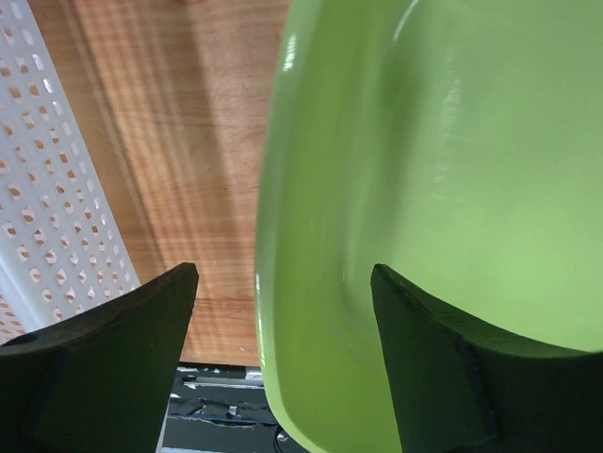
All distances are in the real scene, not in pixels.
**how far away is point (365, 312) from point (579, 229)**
Going straight from point (579, 229) to point (365, 312) covers 129 millimeters.

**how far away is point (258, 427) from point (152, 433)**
Going straight from point (152, 433) to point (258, 427) covers 247 millimeters.

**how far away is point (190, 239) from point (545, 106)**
Going straight from point (545, 106) to point (190, 239) covers 205 millimeters.

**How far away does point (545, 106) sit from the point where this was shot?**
In camera coordinates, point (545, 106) has a depth of 167 millimeters.

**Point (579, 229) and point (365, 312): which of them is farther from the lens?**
Given point (579, 229) and point (365, 312), the farther one from the lens is point (365, 312).

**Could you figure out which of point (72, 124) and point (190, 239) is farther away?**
Comparing point (190, 239) and point (72, 124), the more distant object is point (190, 239).

